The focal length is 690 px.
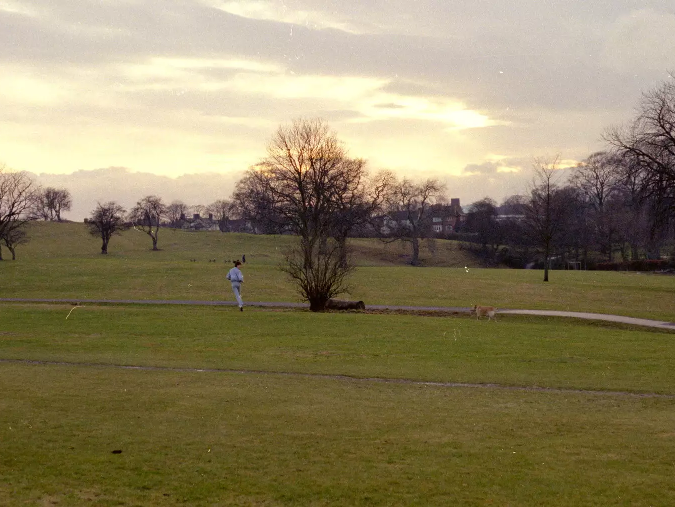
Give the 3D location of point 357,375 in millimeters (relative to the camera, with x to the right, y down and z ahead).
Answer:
(427, 2611, 14750)

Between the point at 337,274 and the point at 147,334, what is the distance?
432 inches

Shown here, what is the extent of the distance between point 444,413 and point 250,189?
66779 mm

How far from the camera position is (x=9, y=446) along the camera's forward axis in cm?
825

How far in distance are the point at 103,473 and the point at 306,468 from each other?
2149 millimetres

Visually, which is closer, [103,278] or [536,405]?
[536,405]

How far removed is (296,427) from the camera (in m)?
9.54

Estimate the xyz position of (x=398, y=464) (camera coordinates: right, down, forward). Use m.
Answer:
(0.69, 2.37, 7.79)

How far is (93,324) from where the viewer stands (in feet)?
81.7

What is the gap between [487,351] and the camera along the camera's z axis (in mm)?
18673

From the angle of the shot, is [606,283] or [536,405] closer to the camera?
[536,405]

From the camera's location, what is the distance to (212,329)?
2369cm

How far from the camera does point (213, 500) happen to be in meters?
6.52

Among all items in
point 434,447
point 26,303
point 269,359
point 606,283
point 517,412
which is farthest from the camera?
point 606,283

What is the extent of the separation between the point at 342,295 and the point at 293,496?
36262 millimetres

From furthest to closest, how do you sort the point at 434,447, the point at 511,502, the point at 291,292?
the point at 291,292 → the point at 434,447 → the point at 511,502

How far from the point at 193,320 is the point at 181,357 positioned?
863cm

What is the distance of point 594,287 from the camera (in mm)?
48882

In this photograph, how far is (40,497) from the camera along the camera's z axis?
653 centimetres

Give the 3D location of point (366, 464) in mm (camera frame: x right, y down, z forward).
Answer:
(326, 2366, 7770)

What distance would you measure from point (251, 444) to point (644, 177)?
136 ft

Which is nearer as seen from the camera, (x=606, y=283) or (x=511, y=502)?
(x=511, y=502)

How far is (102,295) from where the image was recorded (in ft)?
139
